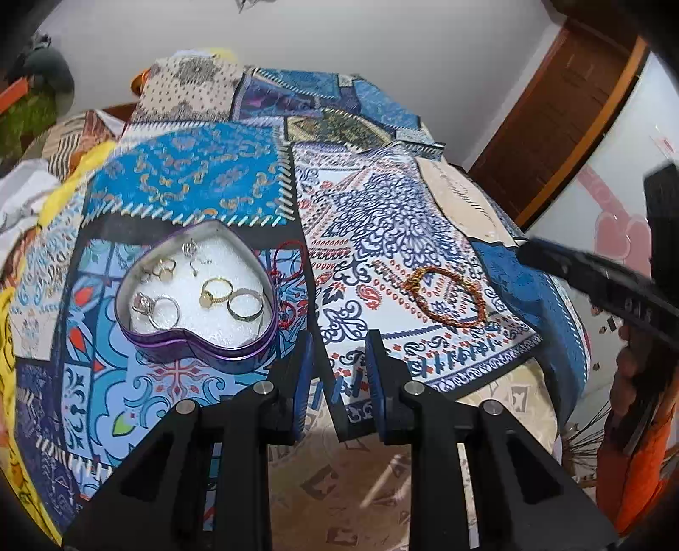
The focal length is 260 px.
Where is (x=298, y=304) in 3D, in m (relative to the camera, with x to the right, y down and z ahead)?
(-0.029, 0.022, 0.175)

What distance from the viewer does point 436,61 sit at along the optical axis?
45.93 inches

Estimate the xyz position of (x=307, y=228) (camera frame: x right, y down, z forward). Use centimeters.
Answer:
(-3.0, -4.0, 23.2)

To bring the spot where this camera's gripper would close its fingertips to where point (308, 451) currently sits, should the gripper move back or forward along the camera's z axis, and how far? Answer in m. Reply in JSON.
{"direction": "back", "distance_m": 0.033}

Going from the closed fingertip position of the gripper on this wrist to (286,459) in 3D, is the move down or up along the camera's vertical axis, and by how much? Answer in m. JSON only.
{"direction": "down", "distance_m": 0.054}

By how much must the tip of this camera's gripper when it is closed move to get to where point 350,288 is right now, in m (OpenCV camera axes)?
(0.006, -0.025, 0.030)

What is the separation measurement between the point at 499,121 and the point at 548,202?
1191 millimetres

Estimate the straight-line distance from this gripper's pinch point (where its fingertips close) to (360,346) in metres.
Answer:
0.01

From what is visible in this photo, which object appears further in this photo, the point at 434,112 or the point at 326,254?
the point at 434,112

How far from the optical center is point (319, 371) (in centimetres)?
12.4

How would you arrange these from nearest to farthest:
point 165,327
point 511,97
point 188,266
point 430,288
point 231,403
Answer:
point 231,403 → point 165,327 → point 188,266 → point 430,288 → point 511,97

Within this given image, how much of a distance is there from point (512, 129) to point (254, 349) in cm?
231.1

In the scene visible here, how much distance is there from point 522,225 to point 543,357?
4.141ft

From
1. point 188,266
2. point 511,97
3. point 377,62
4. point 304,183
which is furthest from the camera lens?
point 511,97

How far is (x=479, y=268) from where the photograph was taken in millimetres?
221

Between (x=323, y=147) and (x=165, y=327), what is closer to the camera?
(x=165, y=327)

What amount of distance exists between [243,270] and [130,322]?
3.18 inches

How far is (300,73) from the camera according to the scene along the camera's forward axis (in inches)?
24.73

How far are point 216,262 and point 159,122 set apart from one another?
437 millimetres

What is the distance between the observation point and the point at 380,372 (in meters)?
0.09

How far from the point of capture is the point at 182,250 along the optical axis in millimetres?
157

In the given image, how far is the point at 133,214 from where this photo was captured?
0.541 ft

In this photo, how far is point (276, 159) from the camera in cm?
27.1

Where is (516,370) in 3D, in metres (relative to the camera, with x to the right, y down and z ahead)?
(0.116, 0.064, 0.134)

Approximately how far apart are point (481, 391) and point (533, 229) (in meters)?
1.33

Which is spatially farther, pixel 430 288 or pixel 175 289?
pixel 430 288

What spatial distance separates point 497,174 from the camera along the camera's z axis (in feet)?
5.67
